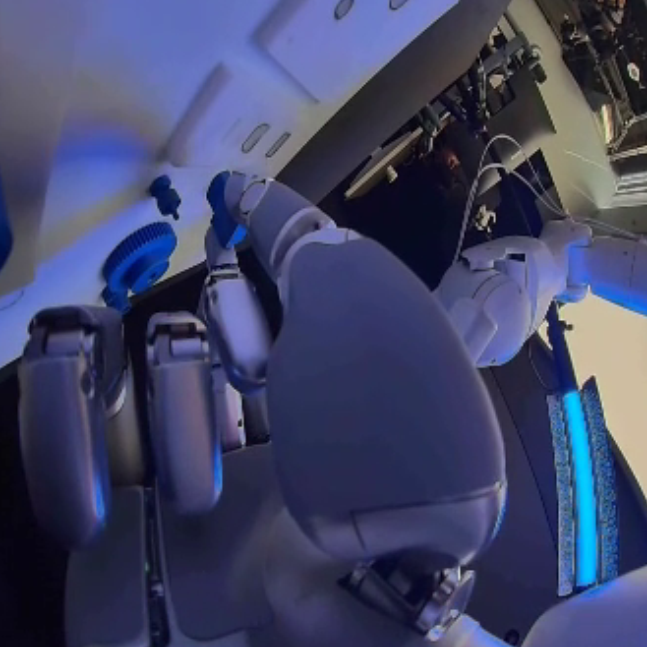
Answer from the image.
Now find how far the point located at x=138, y=260 is from point x=386, y=2. Answer in mm.
207 mm
closest to cam between point x=201, y=14 and point x=508, y=402?
Point x=201, y=14
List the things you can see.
A robot hand, a second white robotic arm or hand, blue parts including a ridged round one, a pale surface, thin white cables and a glowing blue light strip.
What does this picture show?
A robot hand with pale, jointed fingers reaches toward a pale surface that has some blue parts on it.
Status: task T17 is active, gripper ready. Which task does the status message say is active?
Task T17
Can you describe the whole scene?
A robot hand fills much of the view, with its fingers near a ridged round blue part and smaller blue pieces on a pale surface. Another white robotic arm or hand is on the right, near a glowing blue light strip. The lighting has a blue-purple tint, and the background is dark and cluttered.
Given the point located at x=138, y=260 and point x=445, y=183, return the one farther from the camera.
Point x=445, y=183
Pick the farther one: point x=506, y=126 or point x=386, y=2.
Point x=506, y=126
